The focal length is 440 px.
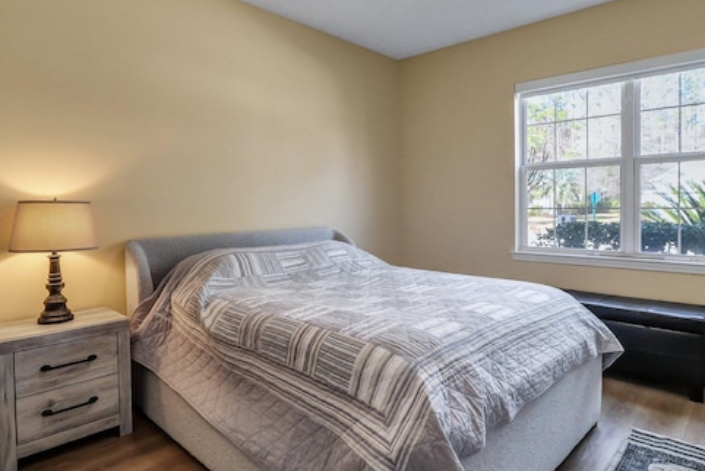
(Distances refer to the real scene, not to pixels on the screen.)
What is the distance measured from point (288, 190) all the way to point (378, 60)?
67.6 inches

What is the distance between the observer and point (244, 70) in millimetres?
3273

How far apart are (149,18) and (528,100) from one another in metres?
2.93

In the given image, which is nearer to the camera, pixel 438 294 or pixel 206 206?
pixel 438 294

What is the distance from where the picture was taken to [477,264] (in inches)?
159

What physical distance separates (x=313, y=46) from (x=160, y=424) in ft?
9.68

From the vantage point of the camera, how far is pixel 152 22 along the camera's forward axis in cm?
282

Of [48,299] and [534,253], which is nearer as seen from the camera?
[48,299]

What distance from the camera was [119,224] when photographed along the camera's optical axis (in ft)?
9.04

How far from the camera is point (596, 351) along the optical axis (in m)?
2.07

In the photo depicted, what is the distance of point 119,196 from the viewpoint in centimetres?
275

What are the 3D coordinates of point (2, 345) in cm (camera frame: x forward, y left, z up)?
(207, 151, -47)

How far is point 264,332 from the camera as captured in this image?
184 cm

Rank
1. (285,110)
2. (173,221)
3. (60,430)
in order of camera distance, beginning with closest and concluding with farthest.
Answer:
(60,430), (173,221), (285,110)

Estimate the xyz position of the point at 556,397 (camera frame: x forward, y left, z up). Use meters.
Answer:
(1.88, -0.88, -0.69)

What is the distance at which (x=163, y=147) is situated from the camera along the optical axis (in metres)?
2.92

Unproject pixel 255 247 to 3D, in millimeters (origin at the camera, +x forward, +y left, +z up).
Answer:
(2979, 631, -75)

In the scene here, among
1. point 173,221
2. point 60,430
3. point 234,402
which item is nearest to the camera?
point 234,402

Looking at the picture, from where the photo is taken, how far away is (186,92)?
9.81 ft

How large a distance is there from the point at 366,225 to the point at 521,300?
234 cm

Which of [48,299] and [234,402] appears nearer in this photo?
[234,402]

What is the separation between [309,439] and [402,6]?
298 centimetres

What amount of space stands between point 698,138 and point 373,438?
10.00ft
